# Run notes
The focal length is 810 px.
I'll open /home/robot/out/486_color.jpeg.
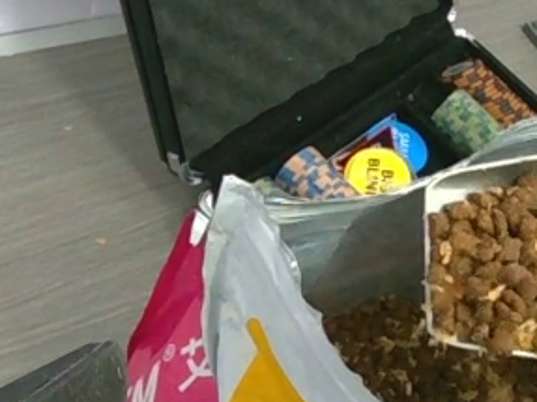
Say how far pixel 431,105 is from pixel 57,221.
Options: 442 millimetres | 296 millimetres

296 millimetres

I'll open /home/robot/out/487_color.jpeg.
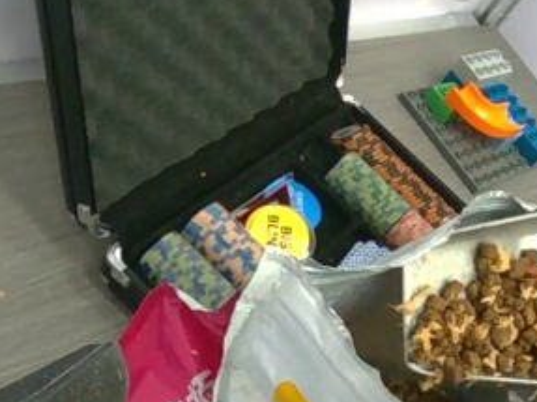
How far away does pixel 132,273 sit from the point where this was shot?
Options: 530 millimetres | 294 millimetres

530 millimetres

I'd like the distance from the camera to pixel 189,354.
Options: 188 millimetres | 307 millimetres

307 millimetres

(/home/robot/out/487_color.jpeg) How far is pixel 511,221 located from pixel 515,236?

11 millimetres

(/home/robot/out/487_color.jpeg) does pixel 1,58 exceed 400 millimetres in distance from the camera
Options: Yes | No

Yes

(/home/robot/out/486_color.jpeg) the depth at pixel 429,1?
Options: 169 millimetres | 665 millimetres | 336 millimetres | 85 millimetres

665 millimetres

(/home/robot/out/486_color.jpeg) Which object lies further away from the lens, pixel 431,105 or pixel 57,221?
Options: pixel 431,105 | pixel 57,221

pixel 431,105

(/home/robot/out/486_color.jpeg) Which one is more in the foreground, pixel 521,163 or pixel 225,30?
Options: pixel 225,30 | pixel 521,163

pixel 521,163

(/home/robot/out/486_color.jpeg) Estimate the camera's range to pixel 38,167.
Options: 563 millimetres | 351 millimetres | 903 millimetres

563 millimetres

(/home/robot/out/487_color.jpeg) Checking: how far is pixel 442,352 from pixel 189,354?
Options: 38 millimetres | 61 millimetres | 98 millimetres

98 millimetres

